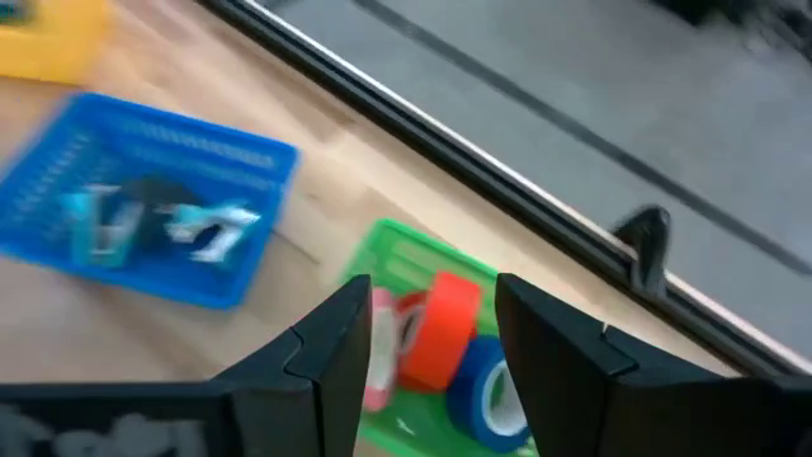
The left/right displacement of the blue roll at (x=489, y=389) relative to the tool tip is 36 millimeters right.
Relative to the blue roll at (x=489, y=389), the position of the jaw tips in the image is higher.
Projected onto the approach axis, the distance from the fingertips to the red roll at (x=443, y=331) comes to 79 millimeters.
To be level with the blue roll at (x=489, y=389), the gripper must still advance 82 millimeters.
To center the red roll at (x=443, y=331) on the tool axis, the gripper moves 9 millimeters right and 66 millimeters down.
